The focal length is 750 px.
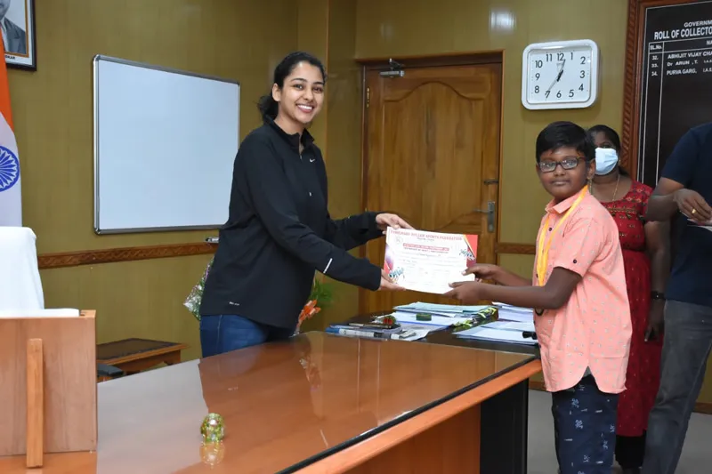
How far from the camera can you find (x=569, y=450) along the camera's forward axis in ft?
6.70

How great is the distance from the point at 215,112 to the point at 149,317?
1335 millimetres

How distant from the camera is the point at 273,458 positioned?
1.25 meters

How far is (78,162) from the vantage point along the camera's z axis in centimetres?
380

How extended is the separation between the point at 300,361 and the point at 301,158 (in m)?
0.66

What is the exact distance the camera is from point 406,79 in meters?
5.46

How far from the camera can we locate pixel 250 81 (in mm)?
4996

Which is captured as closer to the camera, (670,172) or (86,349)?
(86,349)

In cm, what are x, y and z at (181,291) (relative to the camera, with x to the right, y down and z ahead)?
(-105, 33, 447)

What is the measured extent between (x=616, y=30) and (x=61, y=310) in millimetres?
4187

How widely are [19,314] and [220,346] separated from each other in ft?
3.13

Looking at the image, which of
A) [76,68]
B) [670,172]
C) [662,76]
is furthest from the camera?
[662,76]

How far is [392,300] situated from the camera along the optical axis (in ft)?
18.2

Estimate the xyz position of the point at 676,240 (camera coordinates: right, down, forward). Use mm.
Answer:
(1652, 18, 3840)

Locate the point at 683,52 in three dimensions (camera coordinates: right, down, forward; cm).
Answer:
(193, -109, 439)

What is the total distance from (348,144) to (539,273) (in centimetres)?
358

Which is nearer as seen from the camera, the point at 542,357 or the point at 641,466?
the point at 542,357

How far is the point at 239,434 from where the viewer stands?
138 centimetres

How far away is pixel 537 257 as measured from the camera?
213cm

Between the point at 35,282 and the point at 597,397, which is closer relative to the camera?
the point at 35,282

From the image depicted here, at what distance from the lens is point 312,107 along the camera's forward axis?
7.41 feet

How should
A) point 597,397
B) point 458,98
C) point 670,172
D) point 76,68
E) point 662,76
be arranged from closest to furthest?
point 597,397, point 670,172, point 76,68, point 662,76, point 458,98

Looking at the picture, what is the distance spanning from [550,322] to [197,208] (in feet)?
9.61
